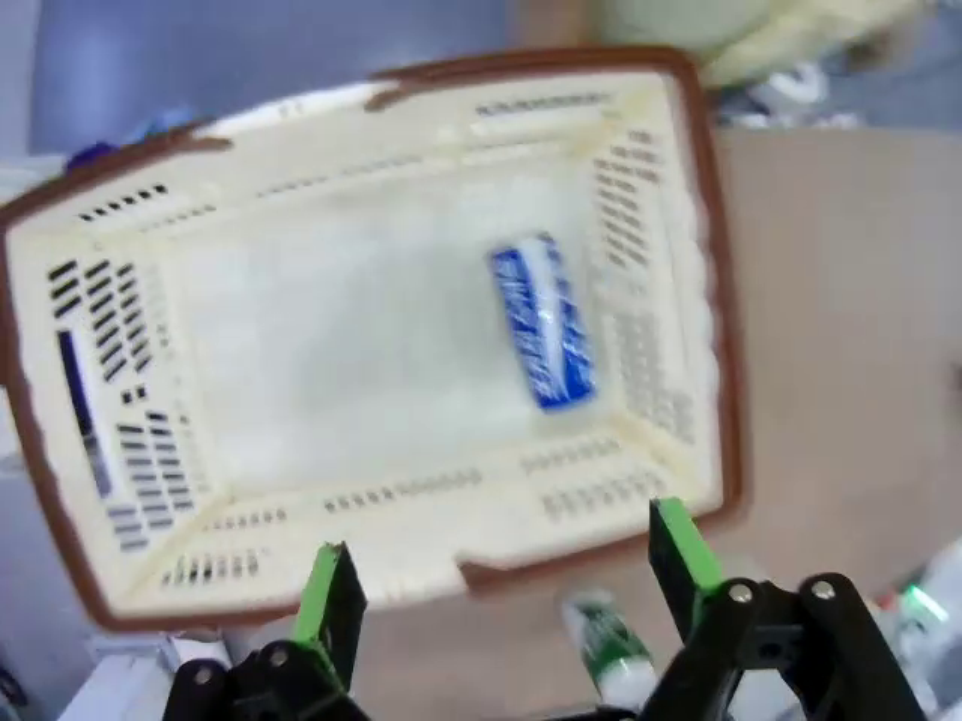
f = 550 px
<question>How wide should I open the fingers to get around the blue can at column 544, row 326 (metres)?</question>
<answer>0.057 m</answer>
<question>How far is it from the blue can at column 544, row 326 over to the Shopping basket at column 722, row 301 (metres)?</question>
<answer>0.189 m</answer>
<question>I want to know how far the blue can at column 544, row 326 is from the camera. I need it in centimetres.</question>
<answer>42.1 cm</answer>
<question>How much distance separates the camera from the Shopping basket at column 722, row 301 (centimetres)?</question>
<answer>24.2 cm</answer>
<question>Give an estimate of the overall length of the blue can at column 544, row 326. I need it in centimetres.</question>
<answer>13.7 cm</answer>
